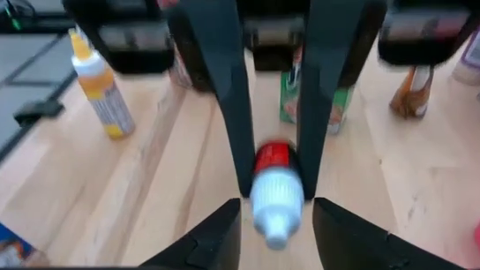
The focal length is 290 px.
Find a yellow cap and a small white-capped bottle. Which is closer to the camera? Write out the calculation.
Yellow cap: pixel (83, 52), depth ≈ 27.6 cm
Small white-capped bottle: pixel (277, 191), depth ≈ 9.0 cm
Compare the depths: 9.0 < 27.6
Closer to the camera: small white-capped bottle
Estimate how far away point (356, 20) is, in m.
0.11
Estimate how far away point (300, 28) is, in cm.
13.5
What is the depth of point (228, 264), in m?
0.08
